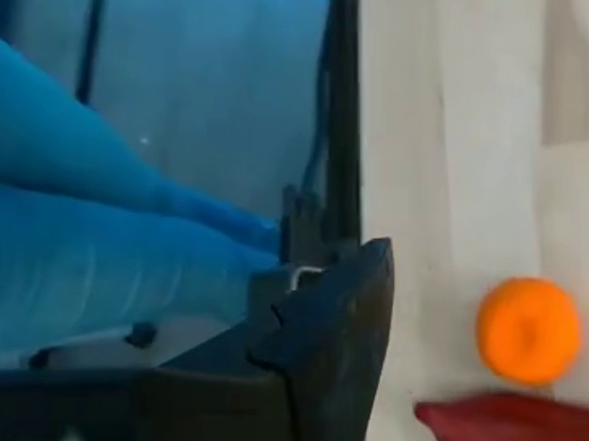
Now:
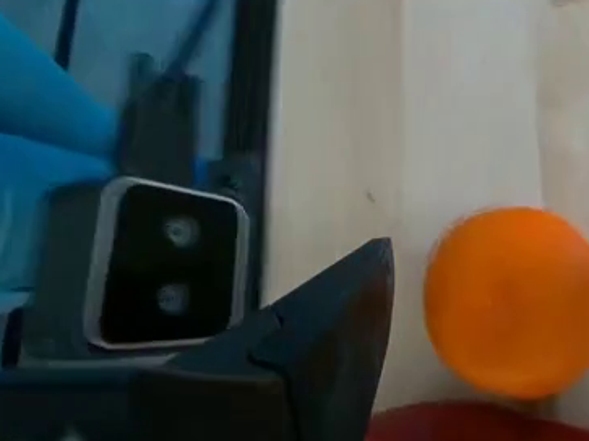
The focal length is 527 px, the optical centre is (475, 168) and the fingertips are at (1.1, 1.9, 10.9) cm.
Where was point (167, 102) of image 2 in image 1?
[304, 213]
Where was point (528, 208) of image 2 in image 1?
[532, 277]
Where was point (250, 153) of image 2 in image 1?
[350, 238]
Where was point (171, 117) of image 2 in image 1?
[307, 222]
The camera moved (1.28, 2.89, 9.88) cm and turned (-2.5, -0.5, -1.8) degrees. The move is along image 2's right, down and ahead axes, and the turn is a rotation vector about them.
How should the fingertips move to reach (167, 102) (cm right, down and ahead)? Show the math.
In image 1: (304, 213)
Lens distortion: small
Without the rotation = (304, 213) rotated by (2.5, 0.5, 1.8) degrees = (309, 185)
Disparity in x = 309 − 167 = 142 px
Pixels from centre = 309 − 475 = -166 px
Depth = (focal length × move right − pixels from centre × move ahead) / disparity = (527 × 1.28 − (-166) × 9.88) / 142 = (674.56 − (-1640.08)) / 142 = 2314.64 / 142 = 16.3 cm
Right of the camera = (x − centre x) × depth / focal length = (167 − 475) × 16.3 / 527 = -9.5 cm
Down from the camera = (y − centre y) × depth / focal length = (102 − 168) × 16.3 / 527 = -2.0 cm
Offset = (right, down, depth) − fingertips = (-9.5, -2.0, 16.3) − (1.1, 1.9, 10.9) = (-10.6, -3.9, 5.4) cm
If I closed now, would that point be between the fingertips? no
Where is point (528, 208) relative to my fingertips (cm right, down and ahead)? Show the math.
In image 1: (532, 277)
Lens distortion: small
Without the rotation = (532, 277) rotated by (2.5, 0.5, 1.8) degrees = (533, 255)
Disparity in y = 255 − 208 = 47 px
Pixels from centre = 255 − 168 = 87 px
Depth = (focal length × move down − pixels from centre × move ahead) / disparity = (527 × 2.89 − 87 × 9.88) / 47 = (1523.03 − 859.56) / 47 = 663.47 / 47 = 14.1 cm
Right of the camera = (x − centre x) × depth / focal length = (528 − 475) × 14.1 / 527 = 1.4 cm
Down from the camera = (y − centre y) × depth / focal length = (208 − 168) × 14.1 / 527 = 1.1 cm
Offset = (right, down, depth) − fingertips = (1.4, 1.1, 14.1) − (1.1, 1.9, 10.9) = (0.3, -0.8, 3.2) cm
If I closed now, would that point be between the fingertips? no
